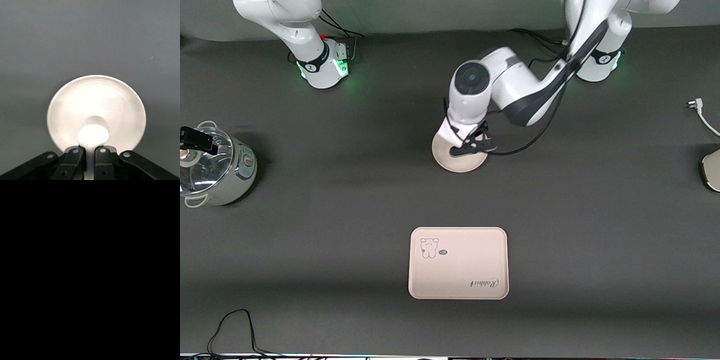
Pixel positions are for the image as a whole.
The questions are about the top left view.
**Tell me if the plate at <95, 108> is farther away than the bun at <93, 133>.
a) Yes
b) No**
a

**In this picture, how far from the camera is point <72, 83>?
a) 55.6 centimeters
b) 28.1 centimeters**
b

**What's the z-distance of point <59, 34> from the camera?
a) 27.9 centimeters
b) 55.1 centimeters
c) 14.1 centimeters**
a

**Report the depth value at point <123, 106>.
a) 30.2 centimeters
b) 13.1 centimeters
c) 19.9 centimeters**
a

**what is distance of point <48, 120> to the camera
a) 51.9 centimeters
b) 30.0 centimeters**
b

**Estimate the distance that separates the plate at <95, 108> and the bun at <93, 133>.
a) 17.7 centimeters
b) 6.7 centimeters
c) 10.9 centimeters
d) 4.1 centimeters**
a

